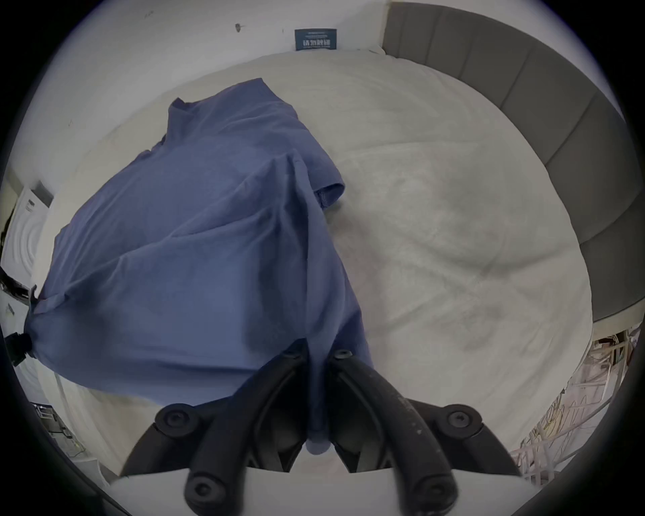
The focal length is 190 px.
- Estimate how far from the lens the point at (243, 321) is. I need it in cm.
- ~11.4 centimeters
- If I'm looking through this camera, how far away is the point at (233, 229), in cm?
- ~12.8 centimeters
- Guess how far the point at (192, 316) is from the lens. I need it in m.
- ~0.114 meters
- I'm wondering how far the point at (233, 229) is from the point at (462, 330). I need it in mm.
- ~183 millimeters
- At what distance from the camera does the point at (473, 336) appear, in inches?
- ~4.2 inches
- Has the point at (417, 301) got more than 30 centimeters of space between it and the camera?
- No
